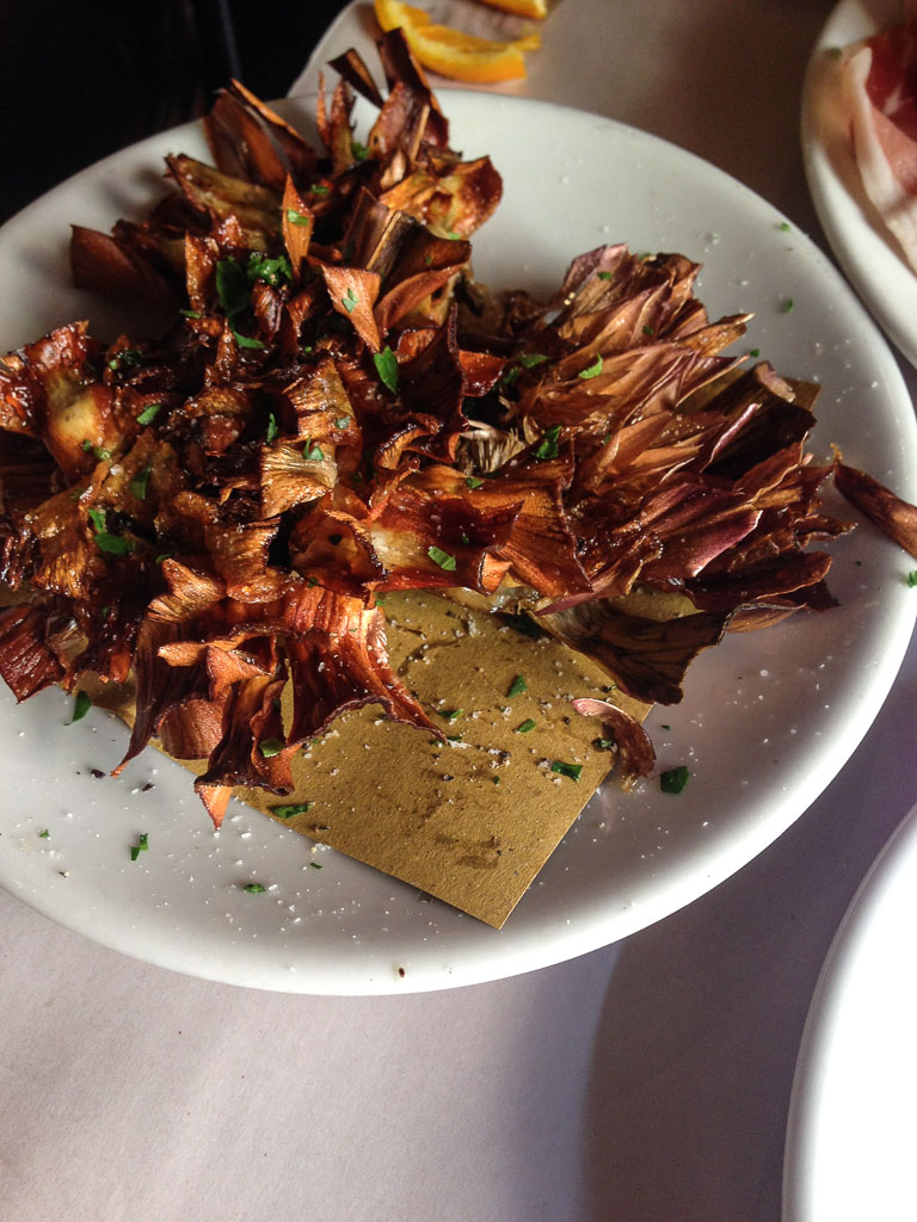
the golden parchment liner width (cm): 10.5
